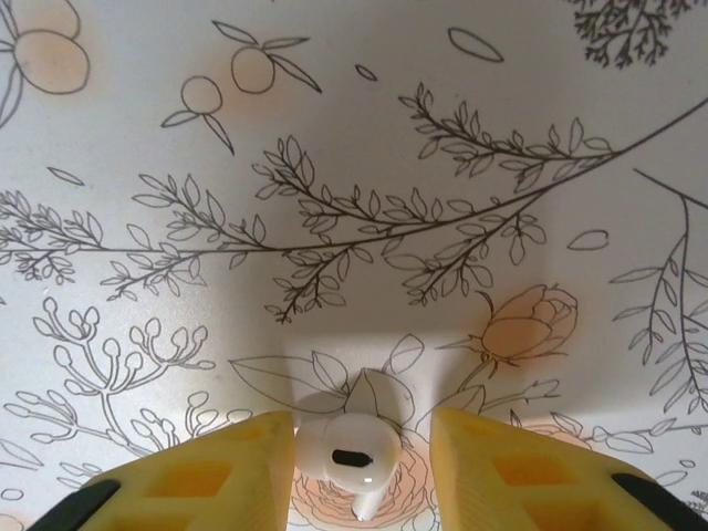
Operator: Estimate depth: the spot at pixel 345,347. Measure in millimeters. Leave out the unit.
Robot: 87
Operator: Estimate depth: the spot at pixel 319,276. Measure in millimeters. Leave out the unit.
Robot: 80
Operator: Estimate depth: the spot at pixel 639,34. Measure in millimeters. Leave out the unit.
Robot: 62
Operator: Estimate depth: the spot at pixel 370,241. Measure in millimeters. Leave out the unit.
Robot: 77
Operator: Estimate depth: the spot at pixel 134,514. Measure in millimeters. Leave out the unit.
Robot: 57
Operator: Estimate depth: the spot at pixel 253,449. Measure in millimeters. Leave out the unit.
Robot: 73
